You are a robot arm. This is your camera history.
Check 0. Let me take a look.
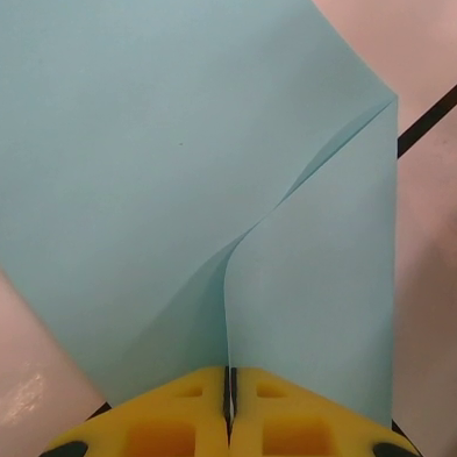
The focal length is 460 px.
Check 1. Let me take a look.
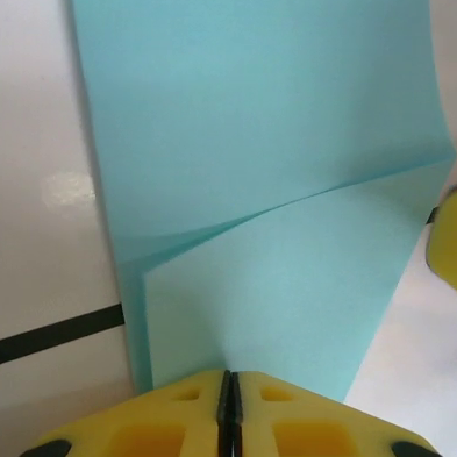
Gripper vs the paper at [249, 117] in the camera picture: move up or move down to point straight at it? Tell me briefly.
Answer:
Looks like up.
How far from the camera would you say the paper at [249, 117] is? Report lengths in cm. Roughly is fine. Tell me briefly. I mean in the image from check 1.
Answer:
Approximately 9 cm.
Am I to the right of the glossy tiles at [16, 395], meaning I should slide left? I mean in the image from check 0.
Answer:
Yes
